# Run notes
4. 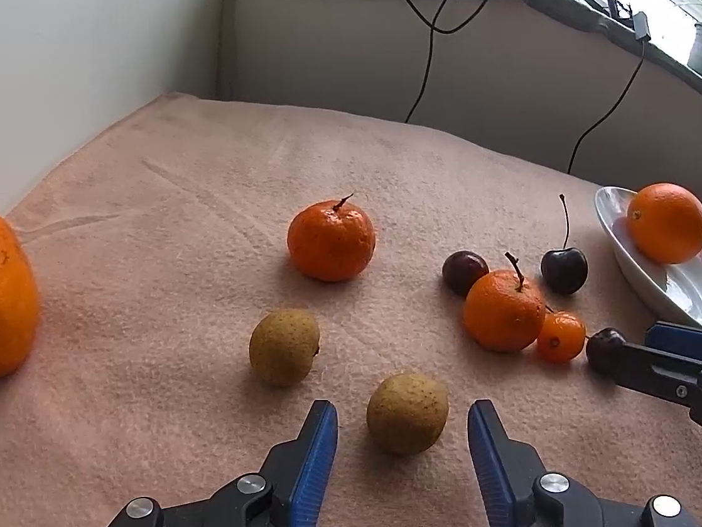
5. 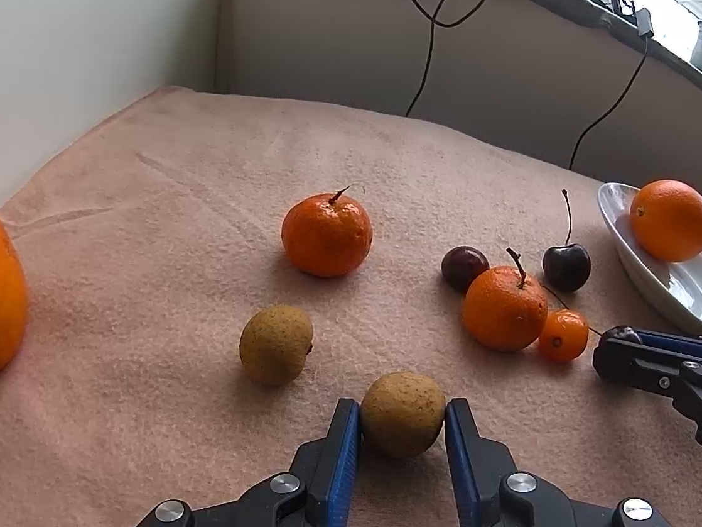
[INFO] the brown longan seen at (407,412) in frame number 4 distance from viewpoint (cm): 12
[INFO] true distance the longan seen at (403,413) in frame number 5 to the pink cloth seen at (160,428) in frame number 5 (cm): 8
